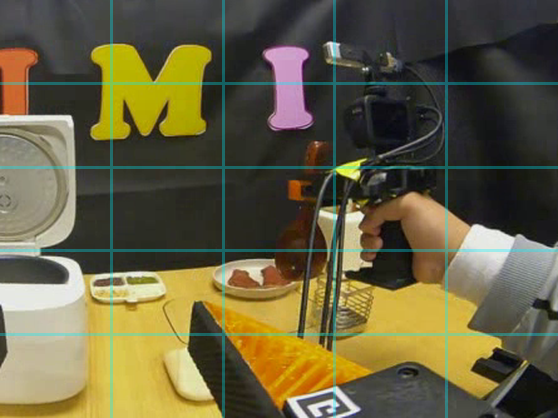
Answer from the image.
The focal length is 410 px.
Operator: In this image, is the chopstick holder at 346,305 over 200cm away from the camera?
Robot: Nope
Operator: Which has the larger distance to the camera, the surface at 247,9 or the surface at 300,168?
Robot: surface at 300,168
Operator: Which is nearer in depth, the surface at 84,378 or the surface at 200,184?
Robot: surface at 84,378
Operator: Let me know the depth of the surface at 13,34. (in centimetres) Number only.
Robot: 72.4
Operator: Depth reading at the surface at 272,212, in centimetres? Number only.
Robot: 120.7
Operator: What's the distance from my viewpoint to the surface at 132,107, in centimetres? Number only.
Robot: 92.9
